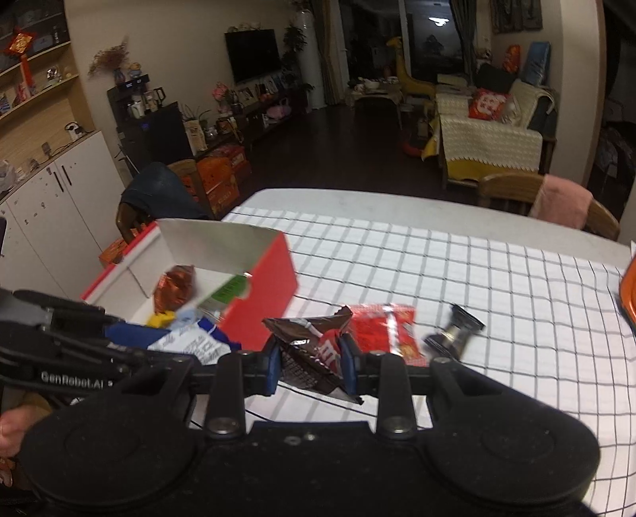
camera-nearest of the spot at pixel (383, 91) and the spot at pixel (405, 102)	the spot at pixel (383, 91)
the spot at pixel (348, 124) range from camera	3.31 m
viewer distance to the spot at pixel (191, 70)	2.28 m
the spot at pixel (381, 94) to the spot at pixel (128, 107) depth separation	1.07 m
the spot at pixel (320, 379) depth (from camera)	0.13 m
